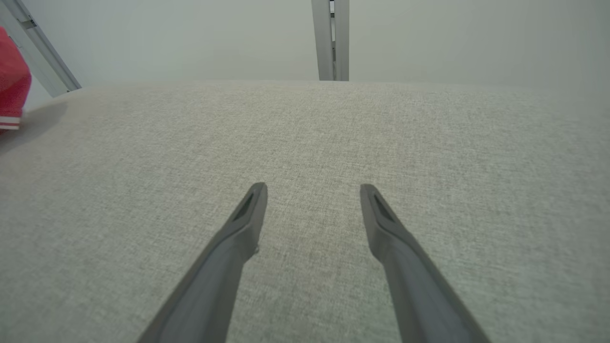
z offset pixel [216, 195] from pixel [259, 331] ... 56 millimeters.
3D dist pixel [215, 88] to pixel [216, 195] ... 205 millimeters.
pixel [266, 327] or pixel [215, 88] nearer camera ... Pixel [266, 327].
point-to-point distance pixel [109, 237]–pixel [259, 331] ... 111 millimeters.
